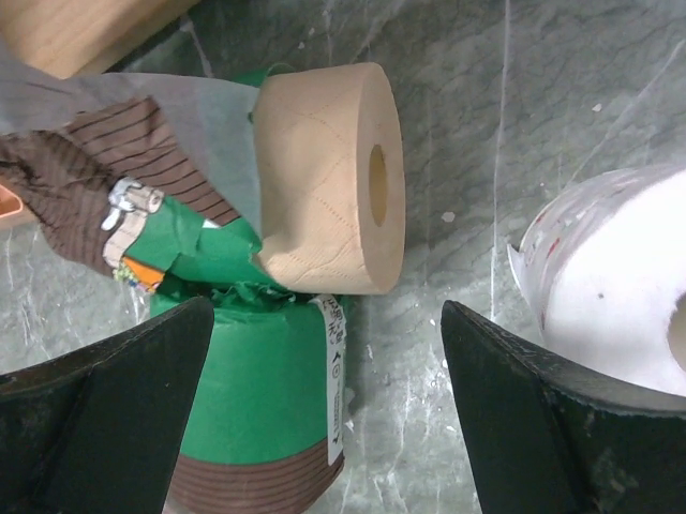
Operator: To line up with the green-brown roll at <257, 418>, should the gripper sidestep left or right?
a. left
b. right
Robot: a
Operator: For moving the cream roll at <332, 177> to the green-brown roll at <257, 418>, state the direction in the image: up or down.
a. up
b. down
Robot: b
